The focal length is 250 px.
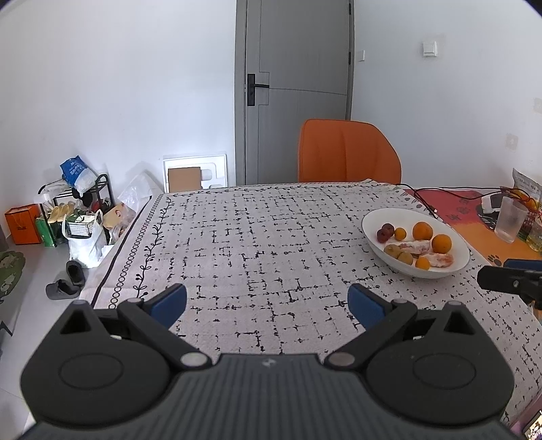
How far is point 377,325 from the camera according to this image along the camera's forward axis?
0.07 meters

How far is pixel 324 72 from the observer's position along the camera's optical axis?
1.57 m

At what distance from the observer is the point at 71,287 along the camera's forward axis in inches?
47.43

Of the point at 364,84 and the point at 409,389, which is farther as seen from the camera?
the point at 364,84

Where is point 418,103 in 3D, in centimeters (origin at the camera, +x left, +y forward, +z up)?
(-78.4, 103.3, 64.4)

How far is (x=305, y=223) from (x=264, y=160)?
1.43 metres

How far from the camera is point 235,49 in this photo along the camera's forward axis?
138.4cm

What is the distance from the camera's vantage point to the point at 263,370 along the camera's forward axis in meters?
0.06

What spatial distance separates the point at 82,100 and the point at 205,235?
1793mm

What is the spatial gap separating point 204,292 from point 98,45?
195.6 cm

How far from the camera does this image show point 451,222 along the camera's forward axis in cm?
50.4

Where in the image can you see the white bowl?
[373,237]

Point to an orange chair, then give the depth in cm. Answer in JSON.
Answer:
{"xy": [347, 152], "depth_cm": 93.5}

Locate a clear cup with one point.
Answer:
[511,219]

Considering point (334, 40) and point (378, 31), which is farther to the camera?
point (334, 40)

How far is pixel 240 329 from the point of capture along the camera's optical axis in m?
0.26

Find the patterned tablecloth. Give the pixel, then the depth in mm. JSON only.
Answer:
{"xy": [257, 244], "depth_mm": 396}

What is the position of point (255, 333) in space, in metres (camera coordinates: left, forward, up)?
(0.015, 0.256, -0.116)

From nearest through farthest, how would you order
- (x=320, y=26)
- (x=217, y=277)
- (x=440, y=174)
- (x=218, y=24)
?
(x=217, y=277) < (x=440, y=174) < (x=218, y=24) < (x=320, y=26)

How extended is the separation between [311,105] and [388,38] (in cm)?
76.8

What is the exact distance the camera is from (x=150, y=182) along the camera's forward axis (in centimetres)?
158.2
